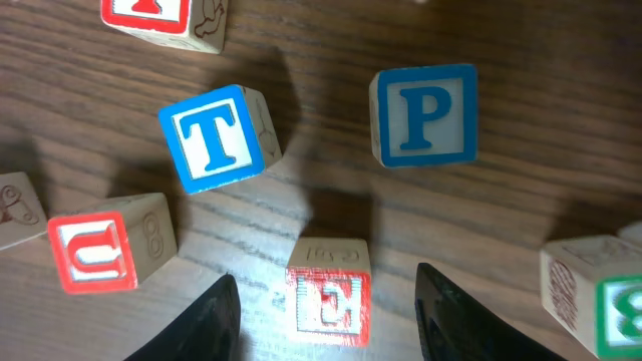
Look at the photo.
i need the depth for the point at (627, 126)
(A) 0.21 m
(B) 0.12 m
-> B
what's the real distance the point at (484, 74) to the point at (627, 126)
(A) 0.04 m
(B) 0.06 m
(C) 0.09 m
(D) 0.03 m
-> B
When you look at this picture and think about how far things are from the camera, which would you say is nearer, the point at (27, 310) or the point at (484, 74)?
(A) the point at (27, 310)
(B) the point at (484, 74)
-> B
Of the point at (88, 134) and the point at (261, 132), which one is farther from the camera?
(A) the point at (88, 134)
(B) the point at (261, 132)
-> A
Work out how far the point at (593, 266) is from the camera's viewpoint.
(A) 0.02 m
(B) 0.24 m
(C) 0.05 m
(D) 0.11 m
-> D
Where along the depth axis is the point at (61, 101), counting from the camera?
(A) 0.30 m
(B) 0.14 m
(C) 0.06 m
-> B
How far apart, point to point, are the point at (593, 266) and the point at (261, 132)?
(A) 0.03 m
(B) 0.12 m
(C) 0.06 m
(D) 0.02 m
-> B
